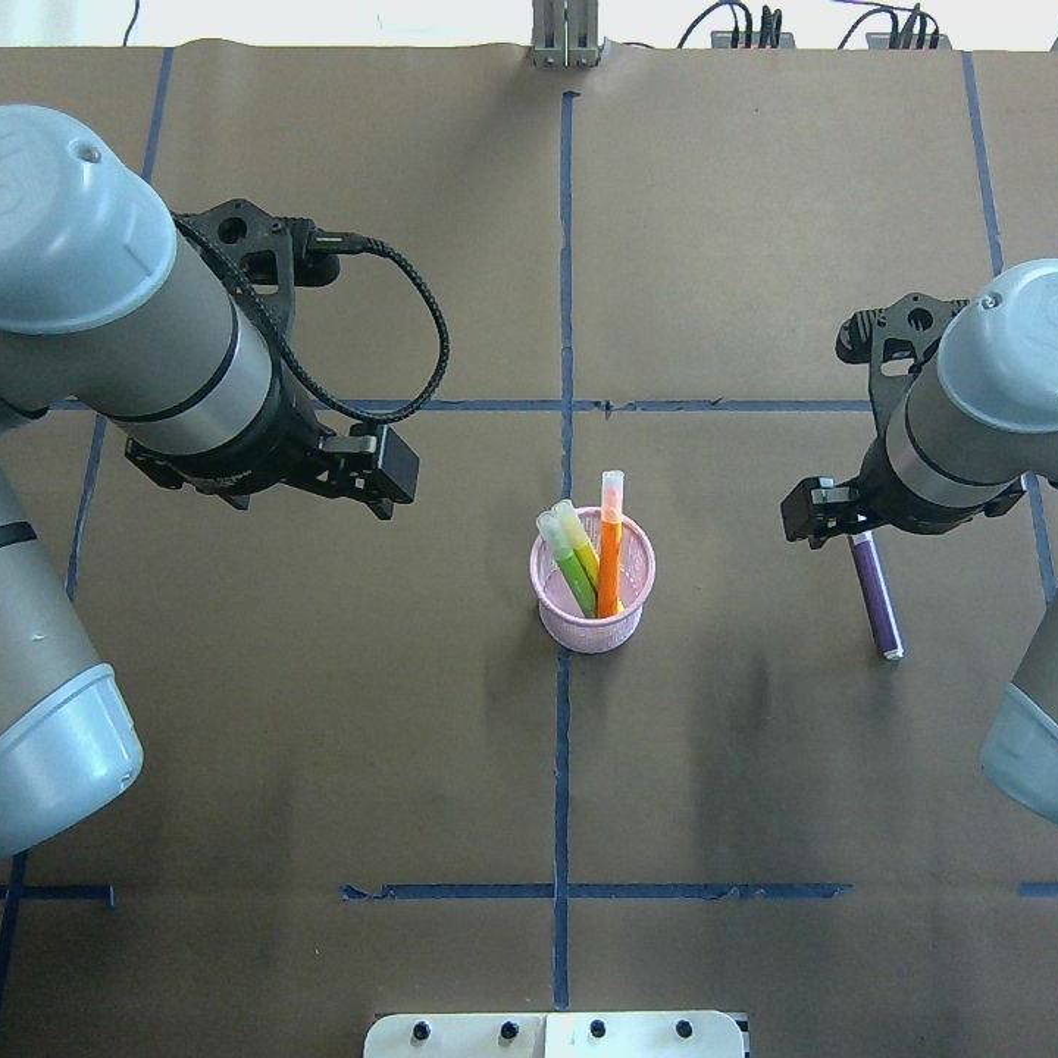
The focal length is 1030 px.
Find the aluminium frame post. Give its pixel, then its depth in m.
(565, 33), 0.992 m
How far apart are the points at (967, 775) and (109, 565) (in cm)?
70.2
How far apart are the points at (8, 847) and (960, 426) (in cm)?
43.7
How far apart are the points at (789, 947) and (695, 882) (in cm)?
8.0
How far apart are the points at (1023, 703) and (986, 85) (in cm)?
77.7
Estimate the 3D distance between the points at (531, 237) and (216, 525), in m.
0.387
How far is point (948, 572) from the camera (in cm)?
85.0
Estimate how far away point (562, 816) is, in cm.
77.5
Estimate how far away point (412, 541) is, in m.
0.852
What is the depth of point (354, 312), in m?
0.934
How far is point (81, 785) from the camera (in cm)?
37.5
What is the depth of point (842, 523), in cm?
69.1
